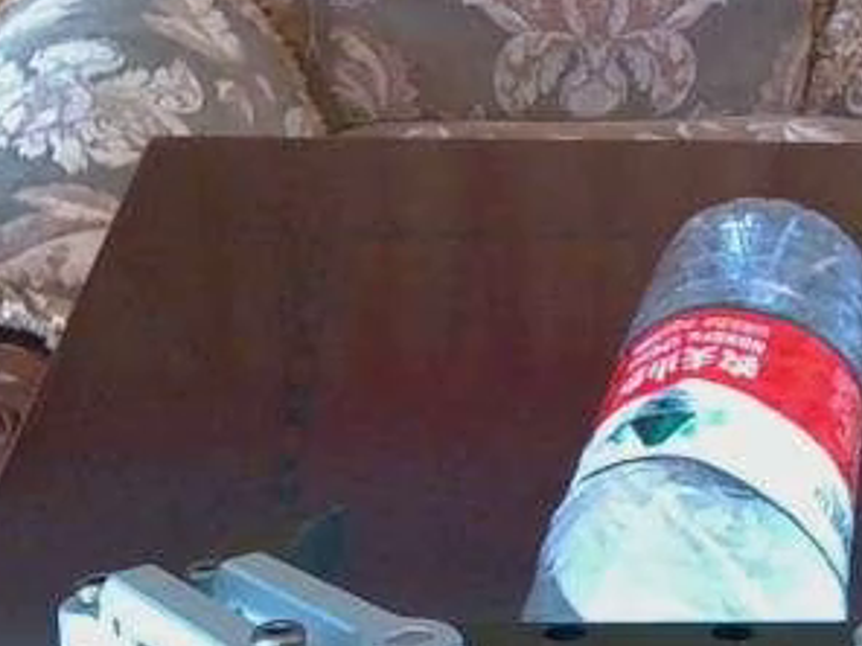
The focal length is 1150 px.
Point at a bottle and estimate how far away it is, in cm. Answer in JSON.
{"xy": [712, 499], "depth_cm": 22.6}
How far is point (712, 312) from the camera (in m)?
0.273
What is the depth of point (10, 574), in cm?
27.1
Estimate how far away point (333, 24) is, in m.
1.298
